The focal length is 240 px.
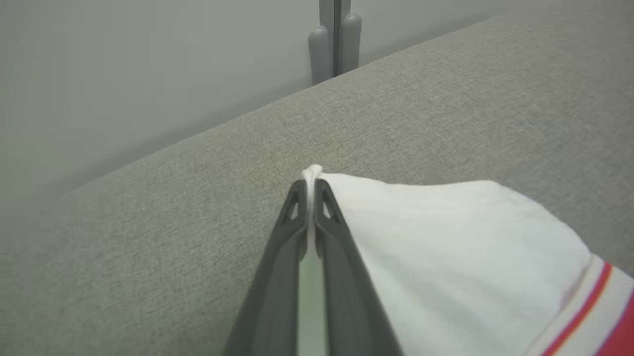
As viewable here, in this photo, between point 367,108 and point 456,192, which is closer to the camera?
point 456,192

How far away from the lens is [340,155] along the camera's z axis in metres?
0.150

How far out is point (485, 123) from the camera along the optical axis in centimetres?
15.1

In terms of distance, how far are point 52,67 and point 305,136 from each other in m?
0.362

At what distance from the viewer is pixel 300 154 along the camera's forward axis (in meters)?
0.154

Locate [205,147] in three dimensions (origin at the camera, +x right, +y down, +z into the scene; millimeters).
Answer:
(-78, -17, 170)

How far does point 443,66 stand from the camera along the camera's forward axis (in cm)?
18.7

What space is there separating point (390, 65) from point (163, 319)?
0.733 ft

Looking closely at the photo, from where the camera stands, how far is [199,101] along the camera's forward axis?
429mm

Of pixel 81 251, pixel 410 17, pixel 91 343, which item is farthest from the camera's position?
pixel 410 17

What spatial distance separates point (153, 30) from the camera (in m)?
0.300

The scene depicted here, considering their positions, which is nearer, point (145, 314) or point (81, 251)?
point (145, 314)

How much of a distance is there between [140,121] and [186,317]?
383mm

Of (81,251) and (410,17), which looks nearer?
(81,251)

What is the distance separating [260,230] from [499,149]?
0.476 feet

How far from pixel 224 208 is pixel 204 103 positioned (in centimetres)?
36.4

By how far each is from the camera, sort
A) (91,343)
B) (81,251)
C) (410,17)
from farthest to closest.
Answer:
(410,17) > (81,251) > (91,343)

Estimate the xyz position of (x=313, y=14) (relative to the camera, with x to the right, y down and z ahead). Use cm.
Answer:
(-0.4, -25.0, 38.0)

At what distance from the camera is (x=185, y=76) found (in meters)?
0.380

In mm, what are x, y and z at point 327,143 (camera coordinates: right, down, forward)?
(7, -18, 156)

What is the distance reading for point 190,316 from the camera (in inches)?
4.40

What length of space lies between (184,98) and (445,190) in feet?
1.409

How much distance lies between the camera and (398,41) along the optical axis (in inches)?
19.38
